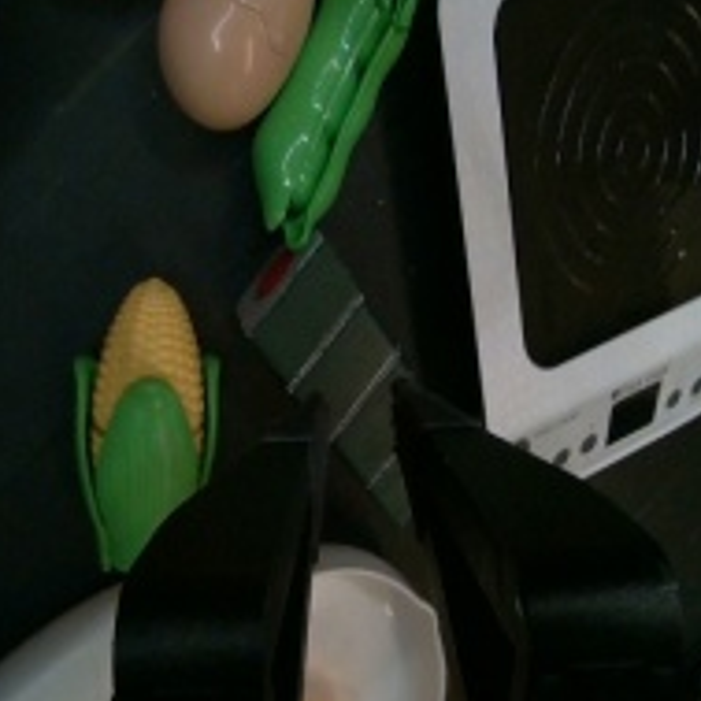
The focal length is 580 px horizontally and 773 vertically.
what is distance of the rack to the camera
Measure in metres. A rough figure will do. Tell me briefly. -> I can't spot any rack.
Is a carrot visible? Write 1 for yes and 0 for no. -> 0
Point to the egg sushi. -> This photo doesn't show any egg sushi.
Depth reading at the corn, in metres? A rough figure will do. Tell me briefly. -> Around 0.19 meters.
